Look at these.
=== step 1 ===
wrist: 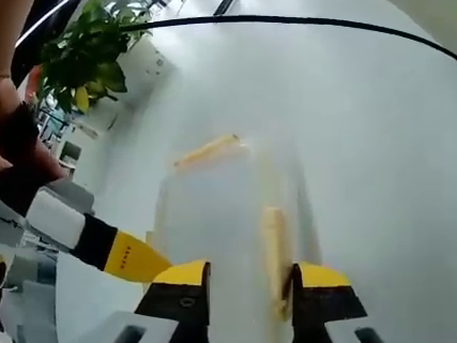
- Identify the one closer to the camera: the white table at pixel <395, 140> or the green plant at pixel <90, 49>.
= white table
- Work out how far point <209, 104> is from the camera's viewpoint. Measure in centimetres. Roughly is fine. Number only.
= 34
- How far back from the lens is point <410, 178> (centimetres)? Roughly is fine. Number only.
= 13
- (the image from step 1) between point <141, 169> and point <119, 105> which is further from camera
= point <119, 105>
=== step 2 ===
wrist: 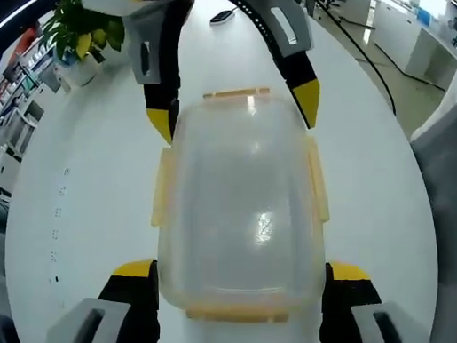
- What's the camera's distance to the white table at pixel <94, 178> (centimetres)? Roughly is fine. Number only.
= 25
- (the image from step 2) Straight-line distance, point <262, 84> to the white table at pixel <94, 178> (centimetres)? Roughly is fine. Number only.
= 31
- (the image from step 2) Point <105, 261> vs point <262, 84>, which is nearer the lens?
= point <105, 261>
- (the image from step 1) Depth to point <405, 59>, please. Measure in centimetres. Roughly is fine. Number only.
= 16
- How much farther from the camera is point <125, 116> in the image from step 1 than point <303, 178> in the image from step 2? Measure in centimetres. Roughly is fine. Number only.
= 46
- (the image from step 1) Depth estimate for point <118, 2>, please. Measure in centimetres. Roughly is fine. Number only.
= 39
